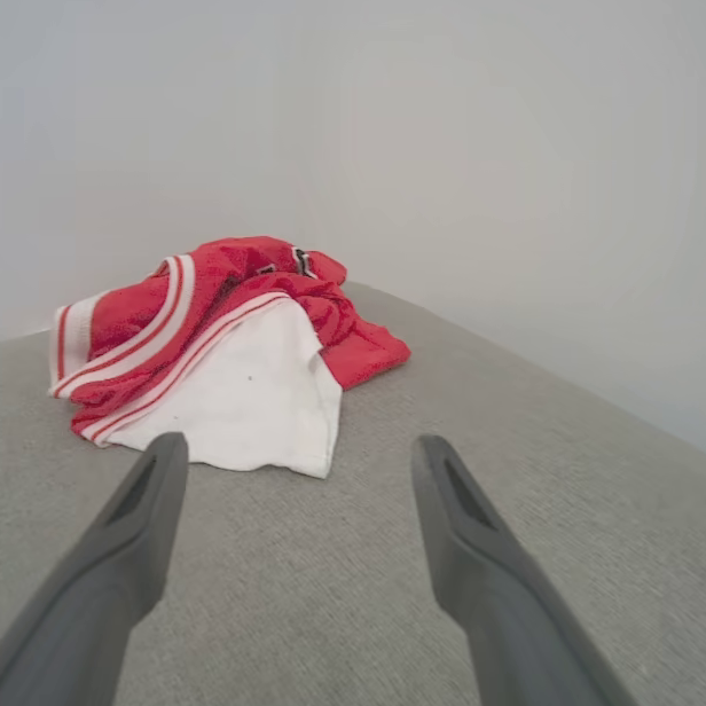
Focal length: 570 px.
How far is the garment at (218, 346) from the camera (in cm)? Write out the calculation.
Actual size ≈ 20.1 cm
Opposite edges: (55, 317), (373, 375)
Size in the image = sqrt((373 - 55)^2 + (375 - 317)^2) = 323 px
Distance = focal length * actual size / size in the image = 570 * 20.1 / 323 = 35.5 cm
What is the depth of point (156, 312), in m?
0.36
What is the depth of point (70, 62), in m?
0.73
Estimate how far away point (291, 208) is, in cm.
91.2
